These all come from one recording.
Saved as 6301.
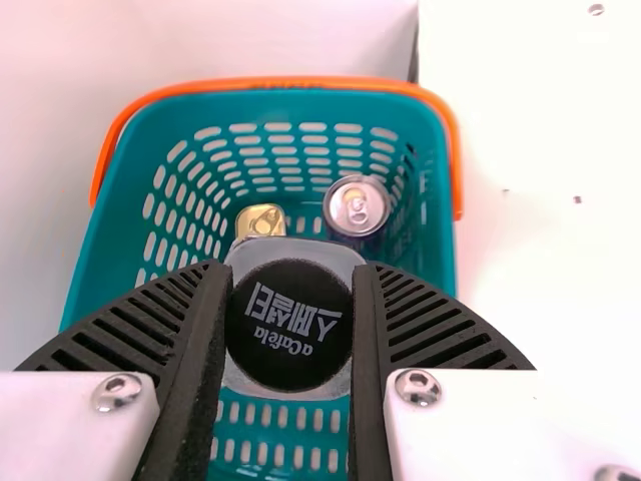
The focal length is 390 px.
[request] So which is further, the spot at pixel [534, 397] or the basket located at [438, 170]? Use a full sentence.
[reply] For the spot at pixel [534, 397] versus the basket located at [438, 170], the deeper object is the basket located at [438, 170].
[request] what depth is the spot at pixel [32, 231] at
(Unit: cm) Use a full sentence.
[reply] Seen from the camera, the spot at pixel [32, 231] lies at a depth of 35.8 centimeters.
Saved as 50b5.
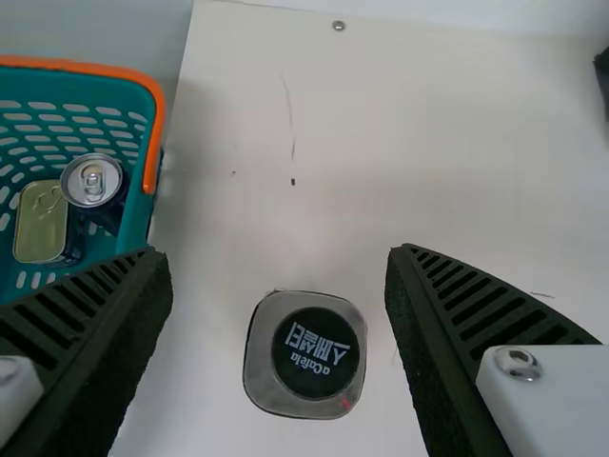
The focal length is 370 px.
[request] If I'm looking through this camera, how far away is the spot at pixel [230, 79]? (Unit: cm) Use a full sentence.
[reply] From the look of it, the spot at pixel [230, 79] is 40.1 centimeters from the camera.
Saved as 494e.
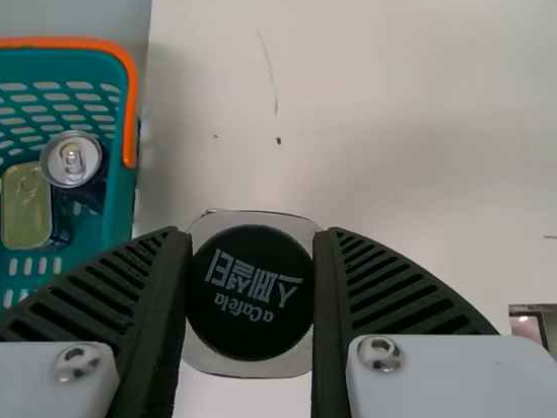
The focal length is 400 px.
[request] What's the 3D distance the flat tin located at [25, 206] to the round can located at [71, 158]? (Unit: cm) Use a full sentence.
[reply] distance from the flat tin located at [25, 206] to the round can located at [71, 158] is roughly 14.5 centimeters
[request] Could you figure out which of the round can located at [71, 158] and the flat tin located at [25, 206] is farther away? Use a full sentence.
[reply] Between the round can located at [71, 158] and the flat tin located at [25, 206], the more distant from the lens is the flat tin.
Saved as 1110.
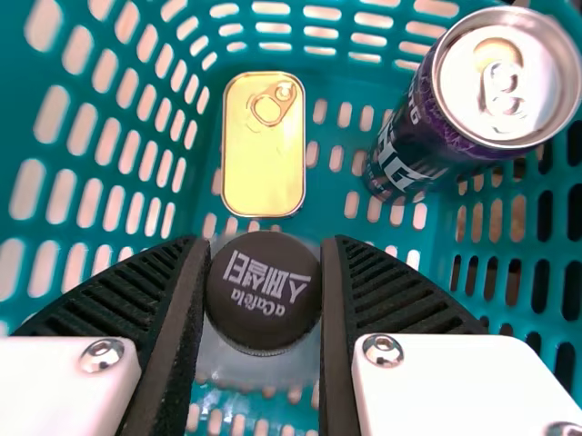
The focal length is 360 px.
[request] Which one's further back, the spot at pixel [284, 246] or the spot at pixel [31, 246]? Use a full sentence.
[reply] Comparing how far the spot at pixel [284, 246] and the spot at pixel [31, 246] are from the camera, the farther is the spot at pixel [31, 246].
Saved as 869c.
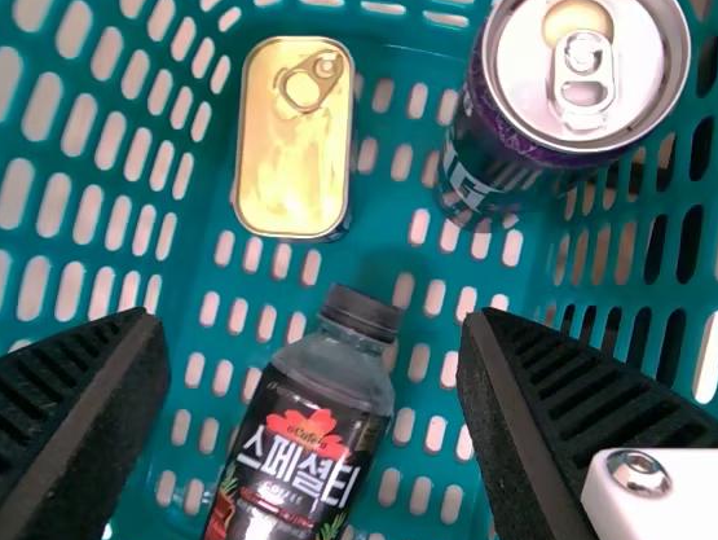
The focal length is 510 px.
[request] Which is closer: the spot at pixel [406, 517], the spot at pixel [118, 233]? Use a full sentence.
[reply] Of the spot at pixel [406, 517] and the spot at pixel [118, 233], the shallower in depth is the spot at pixel [118, 233].
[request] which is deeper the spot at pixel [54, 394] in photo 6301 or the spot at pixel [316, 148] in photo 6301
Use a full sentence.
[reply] Of the spot at pixel [54, 394] in photo 6301 and the spot at pixel [316, 148] in photo 6301, the one sitting further away is the spot at pixel [316, 148] in photo 6301.
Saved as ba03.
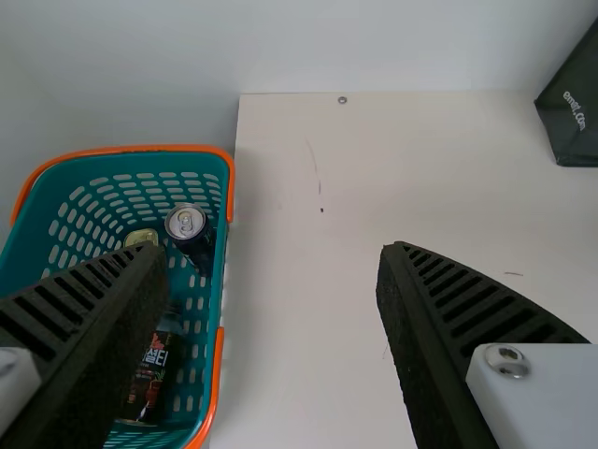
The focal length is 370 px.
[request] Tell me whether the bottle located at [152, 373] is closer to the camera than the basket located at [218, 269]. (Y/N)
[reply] N
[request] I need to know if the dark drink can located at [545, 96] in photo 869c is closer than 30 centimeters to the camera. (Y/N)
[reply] Y
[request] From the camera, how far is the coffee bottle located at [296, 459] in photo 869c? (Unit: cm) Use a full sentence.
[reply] From the lens, the coffee bottle located at [296, 459] in photo 869c is about 21.9 centimeters away.
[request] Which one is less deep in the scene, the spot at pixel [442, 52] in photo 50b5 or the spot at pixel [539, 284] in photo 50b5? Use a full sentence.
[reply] Comparing the spot at pixel [442, 52] in photo 50b5 with the spot at pixel [539, 284] in photo 50b5, the nearer to the camera is the spot at pixel [539, 284] in photo 50b5.
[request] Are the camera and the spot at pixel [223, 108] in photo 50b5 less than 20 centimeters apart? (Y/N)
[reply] N
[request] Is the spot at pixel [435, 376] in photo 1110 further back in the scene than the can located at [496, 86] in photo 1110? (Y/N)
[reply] N
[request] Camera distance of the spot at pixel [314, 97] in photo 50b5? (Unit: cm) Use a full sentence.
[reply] The depth of the spot at pixel [314, 97] in photo 50b5 is 40.1 centimeters.
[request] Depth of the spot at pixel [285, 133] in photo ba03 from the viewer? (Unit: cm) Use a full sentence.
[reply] The spot at pixel [285, 133] in photo ba03 is at a depth of 57.0 centimeters.
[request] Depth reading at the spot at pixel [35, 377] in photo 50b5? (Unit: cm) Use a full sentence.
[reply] Measured from the camera, the spot at pixel [35, 377] in photo 50b5 is 6.4 centimeters away.
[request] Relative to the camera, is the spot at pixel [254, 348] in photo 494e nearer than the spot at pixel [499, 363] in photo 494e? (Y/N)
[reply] N
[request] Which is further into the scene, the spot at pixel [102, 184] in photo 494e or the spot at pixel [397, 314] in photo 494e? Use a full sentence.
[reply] Of the spot at pixel [102, 184] in photo 494e and the spot at pixel [397, 314] in photo 494e, the one farther from the camera is the spot at pixel [102, 184] in photo 494e.
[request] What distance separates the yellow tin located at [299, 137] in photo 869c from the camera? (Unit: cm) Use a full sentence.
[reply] In camera coordinates, the yellow tin located at [299, 137] in photo 869c has a depth of 24.8 centimeters.
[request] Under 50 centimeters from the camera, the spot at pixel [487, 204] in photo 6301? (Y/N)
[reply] Y
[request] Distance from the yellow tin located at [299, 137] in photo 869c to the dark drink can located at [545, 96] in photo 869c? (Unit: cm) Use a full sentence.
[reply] In the real scene, the dark drink can located at [545, 96] in photo 869c and the yellow tin located at [299, 137] in photo 869c are separated by 13.5 centimeters, point to point.
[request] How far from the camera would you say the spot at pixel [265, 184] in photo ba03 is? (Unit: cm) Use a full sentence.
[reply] Looking through the camera, the spot at pixel [265, 184] in photo ba03 is about 52.8 centimeters away.
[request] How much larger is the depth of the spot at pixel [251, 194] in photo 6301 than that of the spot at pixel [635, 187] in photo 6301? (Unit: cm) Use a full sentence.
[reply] Seen from the camera, the spot at pixel [251, 194] in photo 6301 lies further off than the spot at pixel [635, 187] in photo 6301 by about 15.6 centimeters.
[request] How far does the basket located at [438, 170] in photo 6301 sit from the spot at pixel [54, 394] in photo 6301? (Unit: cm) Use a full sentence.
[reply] Measured point to point, the spot at pixel [54, 394] in photo 6301 and the basket located at [438, 170] in photo 6301 are 25.6 centimeters apart.
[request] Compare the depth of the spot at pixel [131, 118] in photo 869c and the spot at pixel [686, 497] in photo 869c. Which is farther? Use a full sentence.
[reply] Given the spot at pixel [131, 118] in photo 869c and the spot at pixel [686, 497] in photo 869c, the farther one from the lens is the spot at pixel [131, 118] in photo 869c.
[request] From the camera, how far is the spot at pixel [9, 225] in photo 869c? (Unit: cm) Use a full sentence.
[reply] From the lens, the spot at pixel [9, 225] in photo 869c is about 17.8 centimeters away.
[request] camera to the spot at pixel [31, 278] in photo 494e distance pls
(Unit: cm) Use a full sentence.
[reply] Measured from the camera, the spot at pixel [31, 278] in photo 494e is 47.4 centimeters away.
